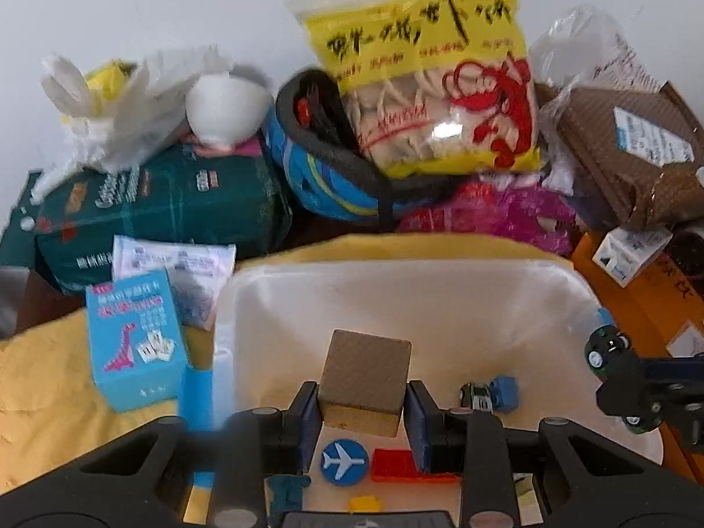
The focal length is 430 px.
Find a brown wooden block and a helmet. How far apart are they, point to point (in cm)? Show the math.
Brown wooden block: at (363, 379), depth ≈ 14.2 cm
Helmet: at (322, 172), depth ≈ 43.5 cm
Gap in the image plane ≈ 15.8 cm
Depth gap = 43.5 − 14.2 = 29.3 cm
Straight-line distance = √(gap in the image plane² + depth gap²) = √(15.8² + 29.3²) = 33.3 cm
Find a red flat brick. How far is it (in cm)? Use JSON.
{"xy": [398, 464], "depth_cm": 33.5}
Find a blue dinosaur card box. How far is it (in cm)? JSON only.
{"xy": [136, 347], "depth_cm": 31.4}
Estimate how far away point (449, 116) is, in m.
0.438
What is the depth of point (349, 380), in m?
0.142
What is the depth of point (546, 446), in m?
0.086
